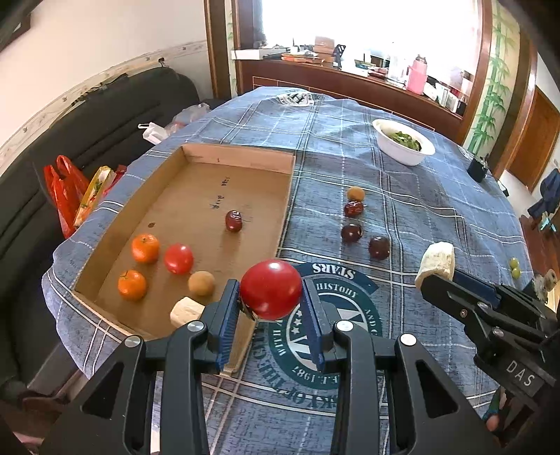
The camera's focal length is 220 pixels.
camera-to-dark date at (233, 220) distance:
255 mm
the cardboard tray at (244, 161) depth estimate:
345 mm
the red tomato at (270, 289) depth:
103 mm
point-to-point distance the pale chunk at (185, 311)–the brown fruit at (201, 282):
36 mm
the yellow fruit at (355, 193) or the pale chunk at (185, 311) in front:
The pale chunk
